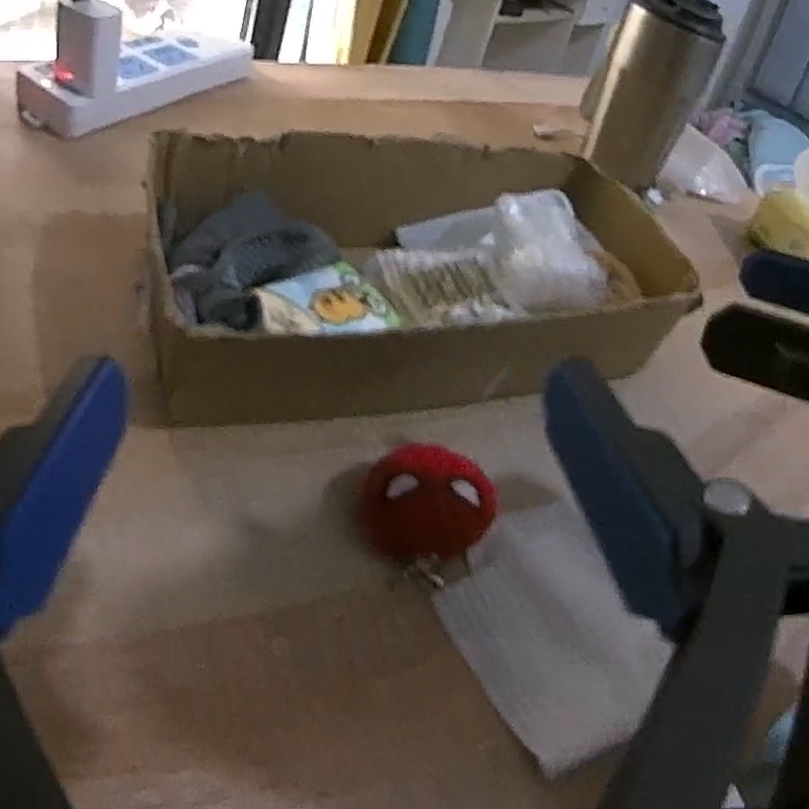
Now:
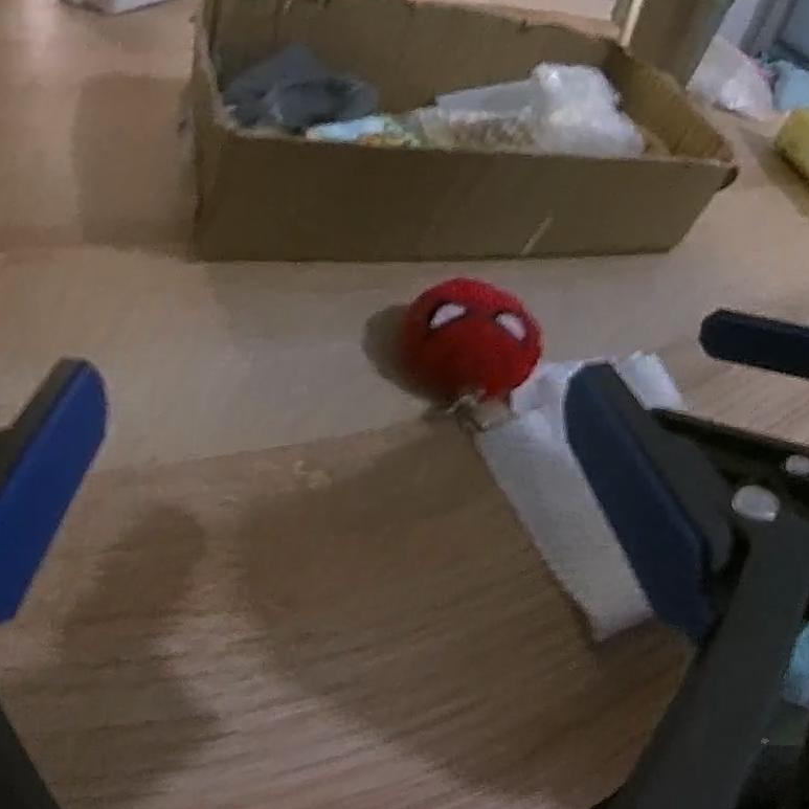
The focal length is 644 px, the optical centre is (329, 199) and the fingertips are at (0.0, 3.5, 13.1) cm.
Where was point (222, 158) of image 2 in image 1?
[175, 348]
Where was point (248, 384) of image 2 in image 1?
[213, 554]
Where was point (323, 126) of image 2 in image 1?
[280, 283]
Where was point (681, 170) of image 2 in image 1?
[643, 310]
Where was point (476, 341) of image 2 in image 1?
[431, 510]
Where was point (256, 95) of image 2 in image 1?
[211, 256]
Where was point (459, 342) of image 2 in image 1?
[414, 512]
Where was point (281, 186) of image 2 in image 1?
[235, 371]
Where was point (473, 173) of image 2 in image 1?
[429, 344]
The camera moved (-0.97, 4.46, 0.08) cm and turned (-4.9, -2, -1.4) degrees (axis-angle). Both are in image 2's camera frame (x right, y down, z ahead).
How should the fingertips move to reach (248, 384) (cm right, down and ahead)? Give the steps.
Match in image 1: (213, 554)
Lens distortion: too large to triangulate
Depth by eye ≈ 20.8 cm
Right of the camera ≈ -2.7 cm
Down from the camera ≈ 6.2 cm
From the fingertips = (right, down, depth) − fingertips = (-2.7, 6.2, 20.8) − (0.0, 3.5, 13.1) = (-2.7, 2.7, 7.7) cm
Is that point where the fingertips would close? no
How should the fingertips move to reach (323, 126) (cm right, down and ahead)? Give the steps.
Match in image 1: (280, 283)
Lens distortion: small
With the camera's turn undone = (280, 283) rotated by (4.9, 2, 1.4) degrees = (301, 226)
Disparity in y = 226 − 126 = 100 px
Pixels from centre = 226 − 199 = 27 px
Depth = (focal length × move down − pixels from centre × move ahead) ÷ disparity = (644 × 4.46 − 27 × 0.08) ÷ 100 = (2872.24 − 2.16) ÷ 100 = 2870.08 ÷ 100 = 28.7 cm
Right of the camera = (x − centre x) × depth ÷ focal length = (323 − 329) × 28.7 ÷ 644 = -0.3 cm
Down from the camera = (y − centre y) × depth ÷ focal length = (126 − 199) × 28.7 ÷ 644 = -3.3 cm
From the fingertips = (right, down, depth) − fingertips = (-0.3, -3.3, 28.7) − (0.0, 3.5, 13.1) = (-0.3, -6.8, 15.6) cm
Is that point where the fingertips would close? no
